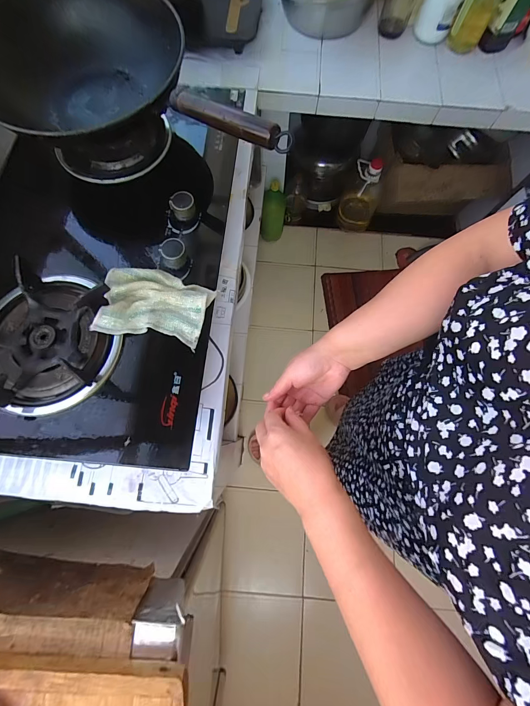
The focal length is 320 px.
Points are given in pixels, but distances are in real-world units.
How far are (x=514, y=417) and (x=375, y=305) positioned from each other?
190mm

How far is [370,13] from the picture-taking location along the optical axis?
0.709 m

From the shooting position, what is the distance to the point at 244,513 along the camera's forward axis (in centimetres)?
115.5

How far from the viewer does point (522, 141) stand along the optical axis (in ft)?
3.144

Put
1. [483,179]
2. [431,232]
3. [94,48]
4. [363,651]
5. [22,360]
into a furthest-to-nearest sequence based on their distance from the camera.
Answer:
[431,232] > [483,179] > [94,48] > [22,360] > [363,651]

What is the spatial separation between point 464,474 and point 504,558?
5.6 cm

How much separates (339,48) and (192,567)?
1.291m

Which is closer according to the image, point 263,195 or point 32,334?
point 32,334

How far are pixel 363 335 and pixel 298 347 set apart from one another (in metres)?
1.011

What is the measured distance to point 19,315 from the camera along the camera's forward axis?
48.3cm

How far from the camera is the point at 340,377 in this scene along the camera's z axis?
426 mm

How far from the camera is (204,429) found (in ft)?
1.772

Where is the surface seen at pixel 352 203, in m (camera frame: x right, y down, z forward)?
(0.399, -0.690, 1.373)

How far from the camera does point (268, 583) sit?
113.3cm

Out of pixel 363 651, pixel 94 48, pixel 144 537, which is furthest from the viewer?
pixel 144 537

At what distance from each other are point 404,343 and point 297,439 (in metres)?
0.173

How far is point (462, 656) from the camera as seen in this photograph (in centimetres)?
25.8

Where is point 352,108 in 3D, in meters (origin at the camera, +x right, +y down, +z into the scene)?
(0.228, -0.641, 0.759)

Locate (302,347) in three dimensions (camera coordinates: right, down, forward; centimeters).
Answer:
(16.6, -3.8, 139.6)

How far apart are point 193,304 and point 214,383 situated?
6.05 inches

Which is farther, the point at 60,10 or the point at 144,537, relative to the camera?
the point at 144,537

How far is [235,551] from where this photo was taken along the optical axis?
1.130 meters

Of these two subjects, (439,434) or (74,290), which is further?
(74,290)
